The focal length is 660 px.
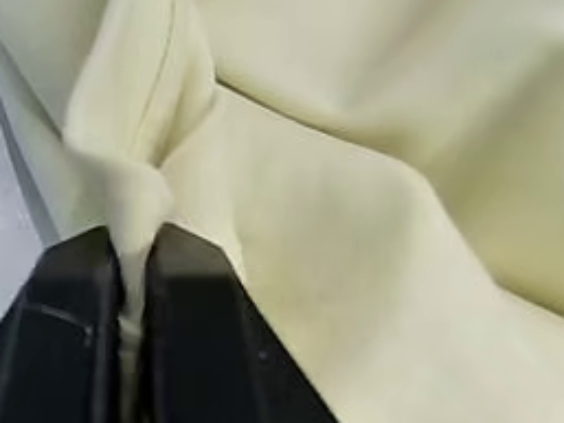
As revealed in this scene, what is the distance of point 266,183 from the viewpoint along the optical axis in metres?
0.119

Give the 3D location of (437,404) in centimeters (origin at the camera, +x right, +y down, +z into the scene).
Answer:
(2.3, 2.9, 10.9)

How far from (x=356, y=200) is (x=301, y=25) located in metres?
0.040

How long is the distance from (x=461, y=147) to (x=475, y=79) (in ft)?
0.043

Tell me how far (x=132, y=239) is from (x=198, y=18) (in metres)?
0.055

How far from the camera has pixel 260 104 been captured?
0.420ft

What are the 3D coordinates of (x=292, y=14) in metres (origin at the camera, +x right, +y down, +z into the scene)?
(0.002, -0.040, 0.136)

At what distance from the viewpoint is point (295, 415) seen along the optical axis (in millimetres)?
67

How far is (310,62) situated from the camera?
0.435ft

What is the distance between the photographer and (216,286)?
0.078m

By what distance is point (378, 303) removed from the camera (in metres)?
0.111

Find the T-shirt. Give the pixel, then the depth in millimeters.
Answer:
(385, 187), 119 millimeters

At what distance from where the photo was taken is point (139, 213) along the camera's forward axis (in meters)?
0.090

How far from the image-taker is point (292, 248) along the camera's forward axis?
0.114m

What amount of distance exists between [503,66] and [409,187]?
0.112ft
